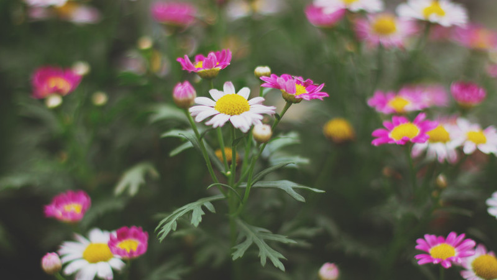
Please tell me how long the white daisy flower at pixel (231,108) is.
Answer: I make the white daisy flower at pixel (231,108) about 3.6 centimetres.
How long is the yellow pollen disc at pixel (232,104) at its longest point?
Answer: That's around 1.4 centimetres.
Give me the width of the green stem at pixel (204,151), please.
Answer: 0.2 centimetres or so.
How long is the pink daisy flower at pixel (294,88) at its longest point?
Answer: About 3.0 centimetres, I think.
